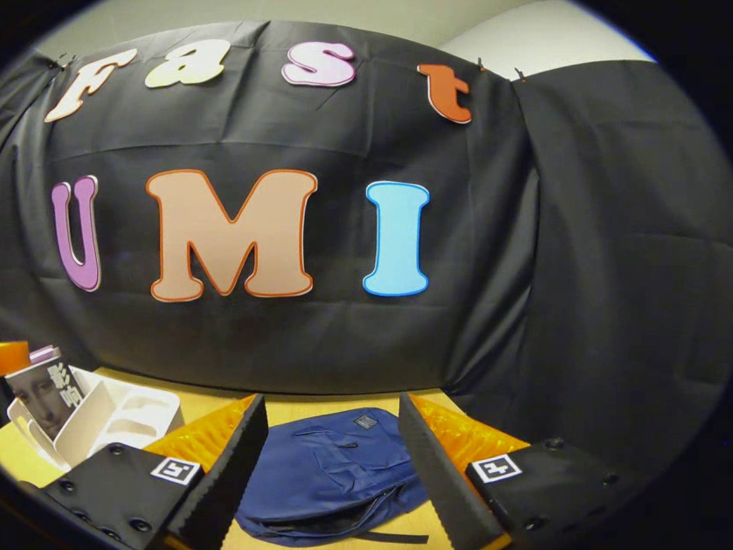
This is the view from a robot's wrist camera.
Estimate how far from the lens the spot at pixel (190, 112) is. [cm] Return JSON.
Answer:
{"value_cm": 44.3}
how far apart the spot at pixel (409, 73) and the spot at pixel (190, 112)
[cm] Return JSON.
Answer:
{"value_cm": 61.1}
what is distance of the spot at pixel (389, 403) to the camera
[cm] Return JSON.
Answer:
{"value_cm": 69.9}
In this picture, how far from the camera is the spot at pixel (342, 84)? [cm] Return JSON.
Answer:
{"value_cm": 55.8}
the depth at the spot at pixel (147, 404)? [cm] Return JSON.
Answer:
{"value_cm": 28.8}
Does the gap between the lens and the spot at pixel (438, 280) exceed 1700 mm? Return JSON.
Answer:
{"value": false}
